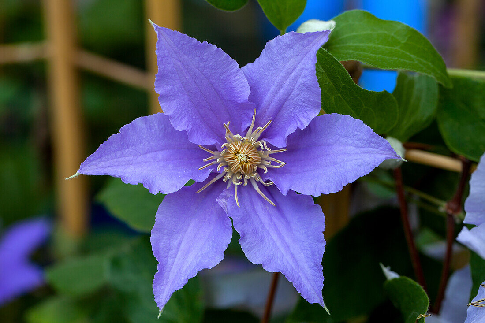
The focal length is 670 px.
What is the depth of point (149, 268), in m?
0.339
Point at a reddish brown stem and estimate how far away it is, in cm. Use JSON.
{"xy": [450, 230], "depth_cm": 29.3}
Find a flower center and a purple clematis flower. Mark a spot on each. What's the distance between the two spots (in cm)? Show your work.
Flower center: at (243, 160), depth ≈ 25.9 cm
Purple clematis flower: at (240, 158), depth ≈ 26.0 cm
Difference in the image plane ≈ 0.1 cm
Depth difference = 26.0 - 25.9 = 0.1 cm
Straight-line distance = sqrt(difference in the image plane^2 + depth difference^2) = sqrt(0.1^2 + 0.1^2) = 0.1 cm
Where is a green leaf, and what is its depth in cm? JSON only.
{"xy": [357, 268], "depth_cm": 31.9}
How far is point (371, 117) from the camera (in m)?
0.265
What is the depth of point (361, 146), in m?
0.239
